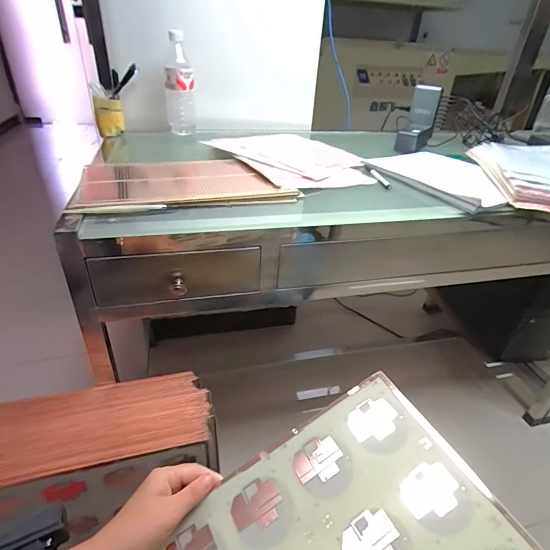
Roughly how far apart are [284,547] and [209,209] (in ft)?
1.453

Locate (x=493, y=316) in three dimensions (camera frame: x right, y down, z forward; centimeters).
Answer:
(88.0, 16.8, 148.3)

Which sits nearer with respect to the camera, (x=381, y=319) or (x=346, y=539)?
(x=346, y=539)

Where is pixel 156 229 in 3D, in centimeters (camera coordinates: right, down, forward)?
(-16.4, -6.3, 51.0)

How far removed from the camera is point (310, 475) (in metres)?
0.406

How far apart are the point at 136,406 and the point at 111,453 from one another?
82 millimetres

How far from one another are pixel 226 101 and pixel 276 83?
0.153 meters

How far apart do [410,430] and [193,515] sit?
25.6 centimetres

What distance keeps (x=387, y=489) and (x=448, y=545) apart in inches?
2.67

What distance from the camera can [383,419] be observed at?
434 millimetres

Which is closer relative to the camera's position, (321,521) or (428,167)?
(321,521)

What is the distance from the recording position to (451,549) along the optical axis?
351mm

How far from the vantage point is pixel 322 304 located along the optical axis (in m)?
1.456

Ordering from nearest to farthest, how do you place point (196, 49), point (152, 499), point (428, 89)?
point (152, 499) < point (196, 49) < point (428, 89)

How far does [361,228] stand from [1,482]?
2.064 feet

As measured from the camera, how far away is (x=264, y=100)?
3.364 ft

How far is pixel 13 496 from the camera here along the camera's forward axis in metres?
0.508

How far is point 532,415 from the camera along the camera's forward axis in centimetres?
110.9

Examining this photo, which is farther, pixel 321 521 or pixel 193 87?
pixel 193 87

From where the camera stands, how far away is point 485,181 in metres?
0.856

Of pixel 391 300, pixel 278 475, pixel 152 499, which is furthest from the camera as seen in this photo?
pixel 391 300

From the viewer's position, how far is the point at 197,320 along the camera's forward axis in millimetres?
1305

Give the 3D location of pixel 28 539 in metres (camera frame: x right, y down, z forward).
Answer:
(-0.226, 0.243, 0.338)
